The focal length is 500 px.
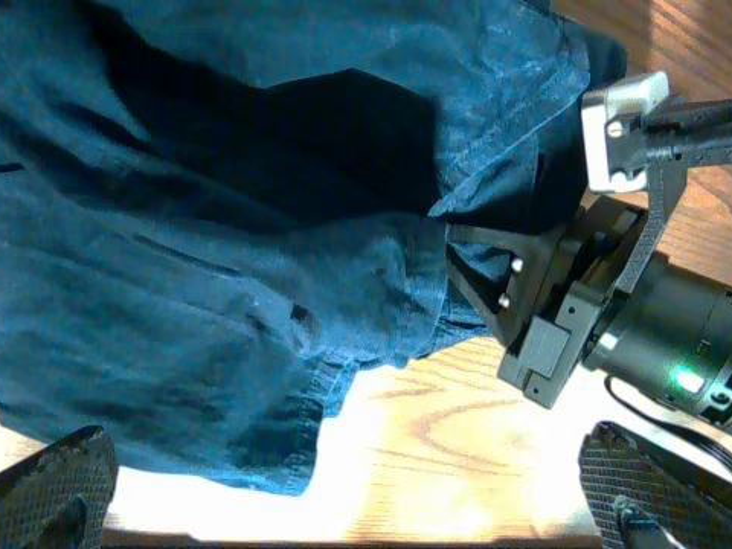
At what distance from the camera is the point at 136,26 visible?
0.201 metres

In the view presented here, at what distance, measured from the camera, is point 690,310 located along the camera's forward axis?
0.194 m

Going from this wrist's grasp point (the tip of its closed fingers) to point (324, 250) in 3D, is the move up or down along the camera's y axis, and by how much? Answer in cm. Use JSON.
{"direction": "up", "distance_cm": 4.3}

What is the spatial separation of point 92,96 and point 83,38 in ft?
0.068

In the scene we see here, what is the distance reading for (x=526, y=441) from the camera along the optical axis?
0.438 meters

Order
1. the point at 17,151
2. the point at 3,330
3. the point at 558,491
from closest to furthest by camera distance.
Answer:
the point at 17,151
the point at 3,330
the point at 558,491

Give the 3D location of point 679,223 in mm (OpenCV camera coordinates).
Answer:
(212, -35, 340)

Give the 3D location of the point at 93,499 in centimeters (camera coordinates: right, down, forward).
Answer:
(-4.8, 4.0, 8.5)

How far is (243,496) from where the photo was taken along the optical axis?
0.392 meters

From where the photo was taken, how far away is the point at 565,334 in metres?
0.194

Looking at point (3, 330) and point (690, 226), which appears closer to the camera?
point (3, 330)

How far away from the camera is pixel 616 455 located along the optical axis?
0.086 metres

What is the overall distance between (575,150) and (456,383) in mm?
205

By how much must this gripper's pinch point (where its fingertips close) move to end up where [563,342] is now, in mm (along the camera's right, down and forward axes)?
(81, -7, 101)

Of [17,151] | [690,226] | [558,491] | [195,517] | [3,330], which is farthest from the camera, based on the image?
[558,491]

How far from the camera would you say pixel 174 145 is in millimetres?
202

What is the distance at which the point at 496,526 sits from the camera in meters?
0.508

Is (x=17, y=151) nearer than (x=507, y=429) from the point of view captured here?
Yes

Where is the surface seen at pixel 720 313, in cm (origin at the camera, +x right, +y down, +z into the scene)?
(13.5, 1.5, 19.2)

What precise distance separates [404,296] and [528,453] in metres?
0.314

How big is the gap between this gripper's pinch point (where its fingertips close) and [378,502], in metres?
0.383

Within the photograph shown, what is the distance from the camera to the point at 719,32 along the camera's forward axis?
0.893ft

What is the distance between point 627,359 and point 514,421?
0.234m

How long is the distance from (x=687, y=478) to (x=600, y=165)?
0.451 ft

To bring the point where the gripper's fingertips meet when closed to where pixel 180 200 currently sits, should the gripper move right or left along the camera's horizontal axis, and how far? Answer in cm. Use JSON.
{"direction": "left", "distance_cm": 7.0}

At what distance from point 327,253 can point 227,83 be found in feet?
0.305

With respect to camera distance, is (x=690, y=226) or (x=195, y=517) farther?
(x=195, y=517)
